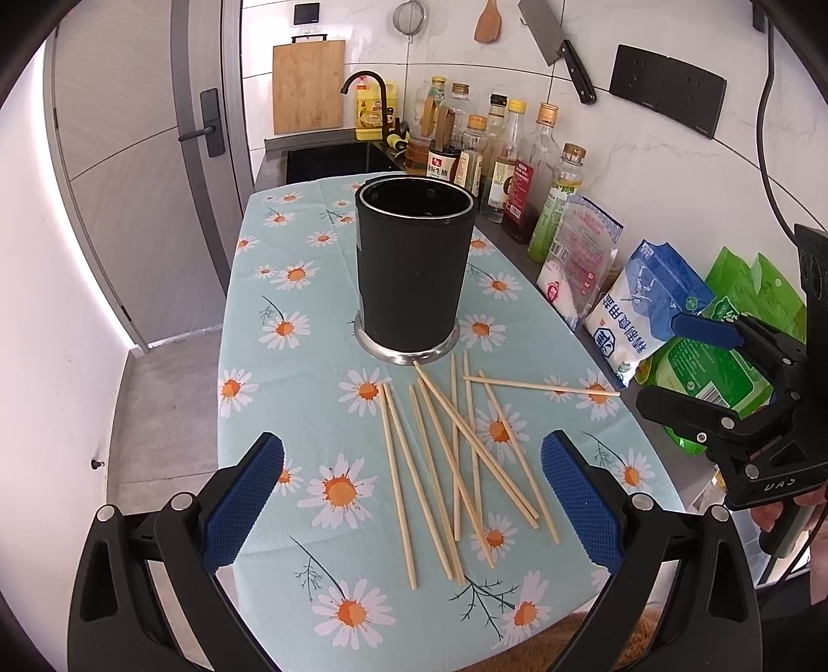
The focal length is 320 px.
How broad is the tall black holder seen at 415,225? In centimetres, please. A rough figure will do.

about 10 centimetres

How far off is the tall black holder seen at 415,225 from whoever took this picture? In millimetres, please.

about 226 millimetres

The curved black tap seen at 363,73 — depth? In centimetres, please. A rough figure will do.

about 71 centimetres

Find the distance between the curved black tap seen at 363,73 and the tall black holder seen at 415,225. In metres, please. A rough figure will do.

about 0.91 metres

